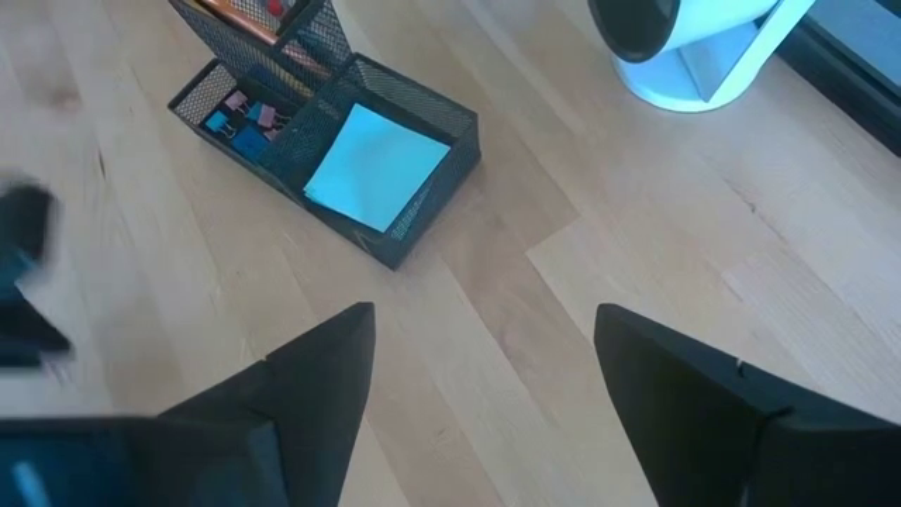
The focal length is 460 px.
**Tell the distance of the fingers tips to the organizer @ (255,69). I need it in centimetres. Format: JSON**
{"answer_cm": 29.1}

